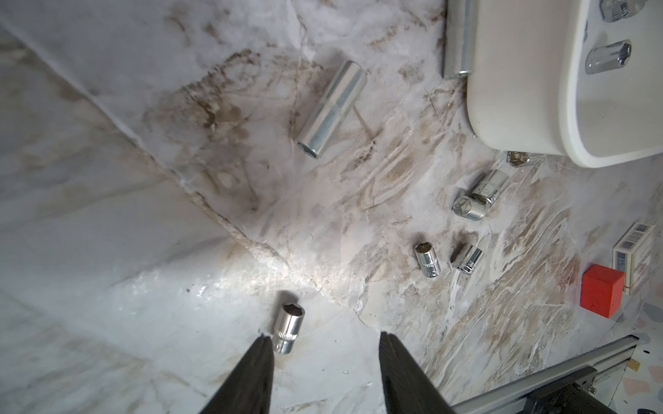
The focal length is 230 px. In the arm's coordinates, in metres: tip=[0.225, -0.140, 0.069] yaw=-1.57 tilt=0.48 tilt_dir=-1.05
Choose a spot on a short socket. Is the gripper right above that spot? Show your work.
Short socket: at (291, 312)
Spot straight below the gripper: (289, 279)
Offset right in the image ≈ -0.003 m
Offset up in the image ≈ -0.015 m
Image right, in the arm's axes = (cos(yaw), sin(yaw)) = (cos(-1.57), sin(-1.57)) = (0.001, -1.000)
Image up, in the arm's axes = (-sin(yaw), cos(yaw)) = (1.000, 0.001)
Move = offset right × image right + offset up × image up = -0.003 × (0.001, -1.000) + (-0.015) × (1.000, 0.001) = (-0.015, 0.003) m
Target = tip + move = (0.225, -0.140) + (-0.015, 0.003) = (0.210, -0.137) m
Length of the move = √((-0.015)² + 0.003²) = 0.015 m
Lined up (within 0.02 m)? 0.015 < 0.02, so yes
